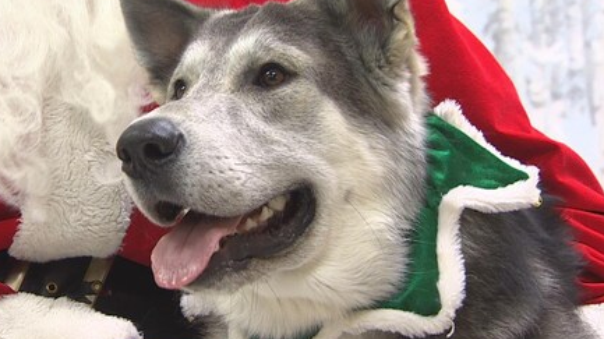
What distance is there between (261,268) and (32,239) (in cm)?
44

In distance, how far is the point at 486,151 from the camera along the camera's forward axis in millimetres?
1229

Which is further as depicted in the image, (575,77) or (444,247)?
(575,77)

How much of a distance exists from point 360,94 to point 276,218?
0.23 m

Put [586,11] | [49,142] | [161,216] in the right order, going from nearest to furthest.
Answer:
1. [161,216]
2. [49,142]
3. [586,11]

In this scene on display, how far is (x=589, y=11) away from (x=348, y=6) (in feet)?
5.55

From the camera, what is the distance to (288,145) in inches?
45.6

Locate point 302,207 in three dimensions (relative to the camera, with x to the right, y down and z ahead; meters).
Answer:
(0.00, 0.05, 1.17)

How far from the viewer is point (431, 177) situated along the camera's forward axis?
123cm

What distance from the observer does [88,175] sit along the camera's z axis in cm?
134

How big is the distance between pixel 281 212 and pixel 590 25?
6.20 feet

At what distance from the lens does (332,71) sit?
1.25 metres

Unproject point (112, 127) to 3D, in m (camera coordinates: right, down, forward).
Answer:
(-0.31, -0.07, 1.34)

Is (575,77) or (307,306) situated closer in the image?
(307,306)

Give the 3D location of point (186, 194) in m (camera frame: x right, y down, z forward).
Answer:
(-0.15, 0.03, 1.06)

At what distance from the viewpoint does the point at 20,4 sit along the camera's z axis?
55.2 inches

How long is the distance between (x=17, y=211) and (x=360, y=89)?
623 millimetres

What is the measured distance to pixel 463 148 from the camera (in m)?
1.25

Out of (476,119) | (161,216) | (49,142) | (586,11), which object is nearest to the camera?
(161,216)

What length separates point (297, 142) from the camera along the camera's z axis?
3.84 ft

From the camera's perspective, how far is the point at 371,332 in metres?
1.22

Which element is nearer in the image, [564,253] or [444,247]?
[444,247]

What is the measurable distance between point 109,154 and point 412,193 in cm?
50
